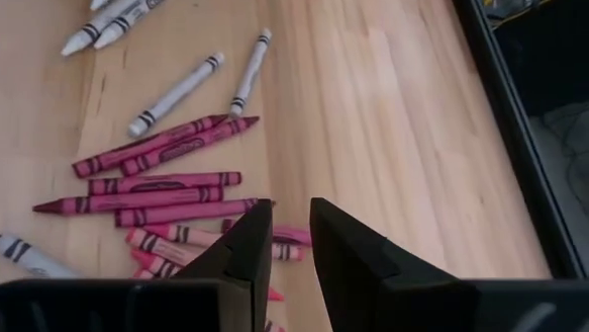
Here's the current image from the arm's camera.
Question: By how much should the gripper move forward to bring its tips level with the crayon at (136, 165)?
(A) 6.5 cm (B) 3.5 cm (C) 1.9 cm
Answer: (A) 6.5 cm

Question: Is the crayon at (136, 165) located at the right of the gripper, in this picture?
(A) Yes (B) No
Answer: (B) No

